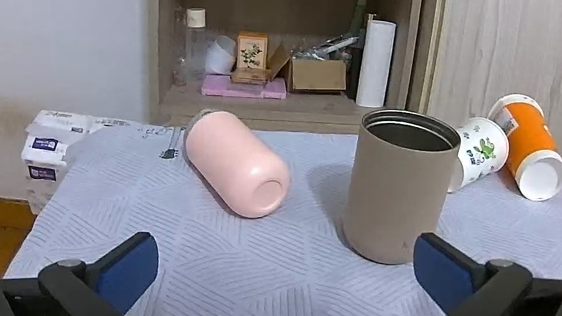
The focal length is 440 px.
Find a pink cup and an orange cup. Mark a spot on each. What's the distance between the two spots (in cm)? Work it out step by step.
Pink cup: pixel (238, 164), depth ≈ 35.6 cm
Orange cup: pixel (528, 147), depth ≈ 43.7 cm
Offset across the image ≈ 31.3 cm
Depth offset = 43.7 - 35.6 = 8.1 cm
Straight-line distance = √(offset across the image² + depth offset²) = √(31.3² + 8.1²) = 32.3 cm
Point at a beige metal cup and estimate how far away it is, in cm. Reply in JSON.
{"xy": [399, 185], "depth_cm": 29.6}
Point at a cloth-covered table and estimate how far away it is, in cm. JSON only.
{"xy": [253, 284], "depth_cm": 29.6}
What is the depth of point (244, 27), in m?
1.032
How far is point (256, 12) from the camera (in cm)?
102.0
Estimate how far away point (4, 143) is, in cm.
121.3
